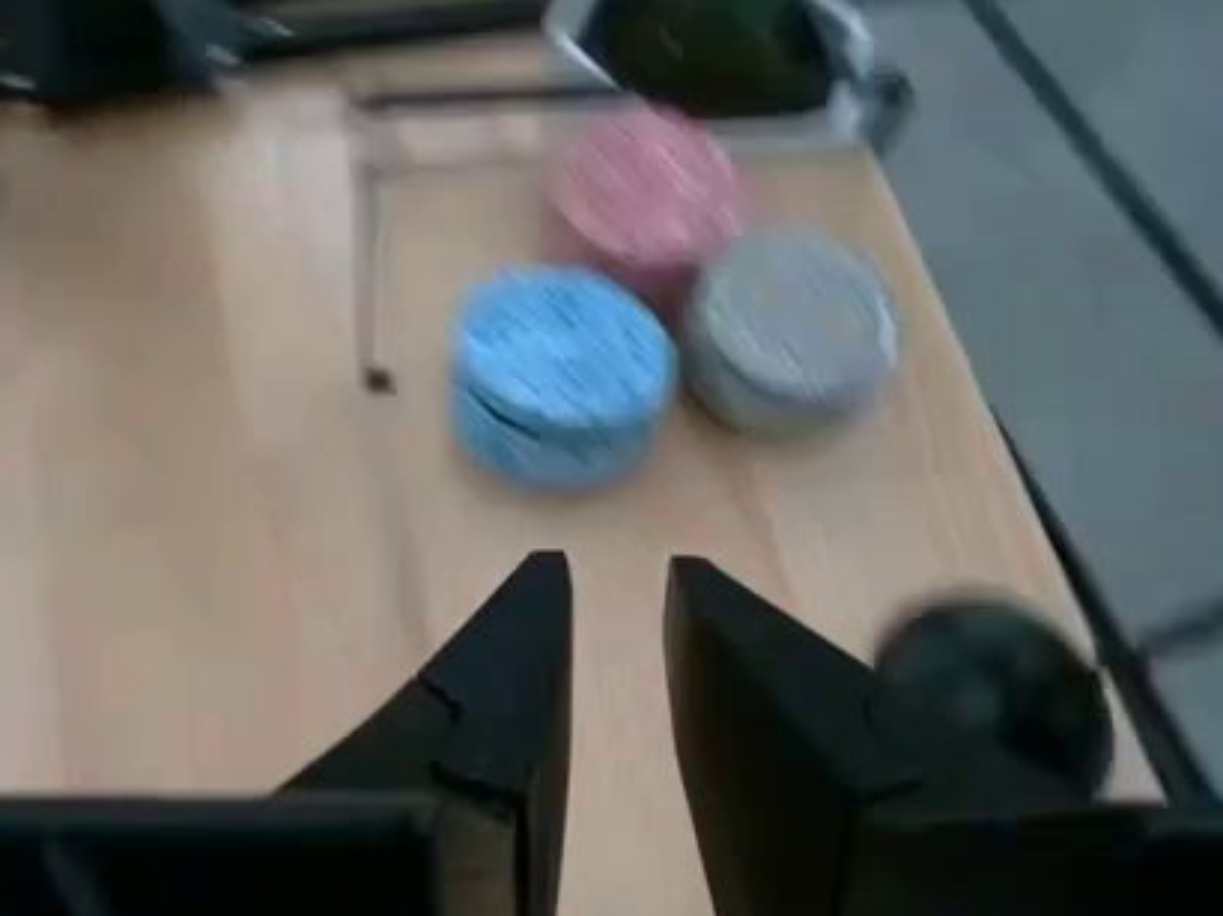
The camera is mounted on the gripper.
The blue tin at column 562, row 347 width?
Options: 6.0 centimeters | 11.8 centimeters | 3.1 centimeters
6.0 centimeters

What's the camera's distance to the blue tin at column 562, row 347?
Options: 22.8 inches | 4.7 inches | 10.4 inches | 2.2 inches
10.4 inches

